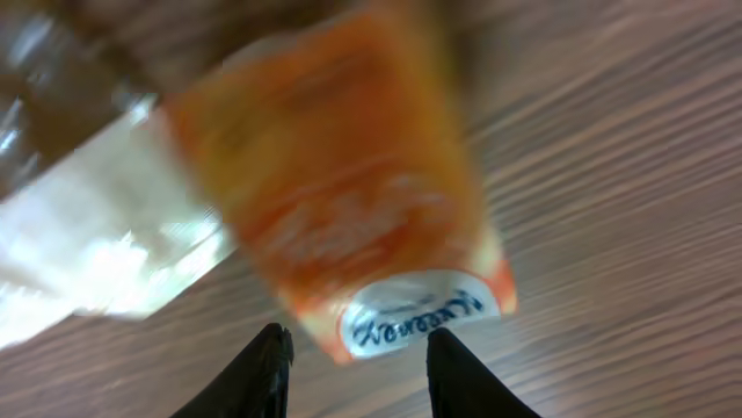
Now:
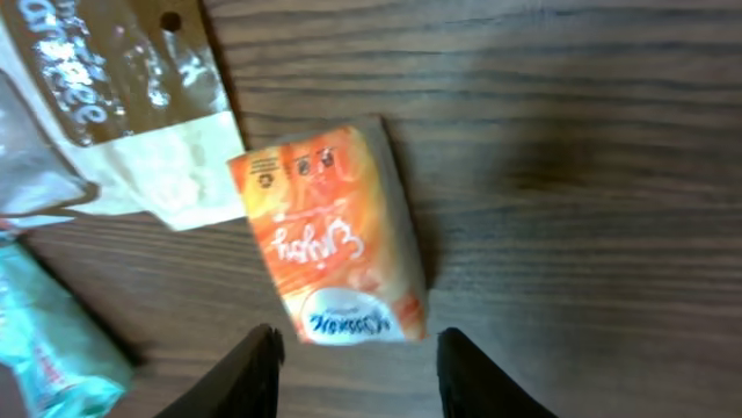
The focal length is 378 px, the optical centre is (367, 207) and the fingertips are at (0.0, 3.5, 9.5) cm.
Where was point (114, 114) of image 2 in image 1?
out of view
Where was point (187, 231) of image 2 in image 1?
[158, 308]
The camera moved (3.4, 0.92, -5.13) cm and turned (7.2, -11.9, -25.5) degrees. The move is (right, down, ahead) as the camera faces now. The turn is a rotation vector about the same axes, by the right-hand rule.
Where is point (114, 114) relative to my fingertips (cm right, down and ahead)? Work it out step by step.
In image 1: out of view, so can't triangulate
Depth by eye ≈ 14.5 cm
Right of the camera ≈ -9.9 cm
Down from the camera ≈ -3.6 cm
Offset = (right, down, depth) - fingertips = (-9.9, -3.6, 14.5) - (0.0, 3.5, 9.5) = (-9.9, -7.1, 5.0) cm
Between the fingers? no
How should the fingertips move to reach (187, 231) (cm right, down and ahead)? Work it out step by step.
In image 1: (158, 308)
Lens distortion: small
Without the rotation = (158, 308) rotated by (-7.2, 11.9, 25.5) degrees = (215, 269)
Shift in y = 269 - 231 = 38 px
Pixels from centre = 269 - 207 = 62 px
Depth = (focal length * move down - pixels from centre * move ahead) / shift = (378 * 0.92 - 62 * (-5.13)) / 38 = (347.76 - (-318.06)) / 38 = 665.82 / 38 = 17.5 cm
Right of the camera = (x - centre x) * depth / focal length = (187 - 367) * 17.5 / 378 = -8.3 cm
Down from the camera = (y - centre y) * depth / focal length = (231 - 207) * 17.5 / 378 = 1.1 cm
Offset = (right, down, depth) - fingertips = (-8.3, 1.1, 17.5) - (0.0, 3.5, 9.5) = (-8.3, -2.4, 8.0) cm
Between the fingers? no
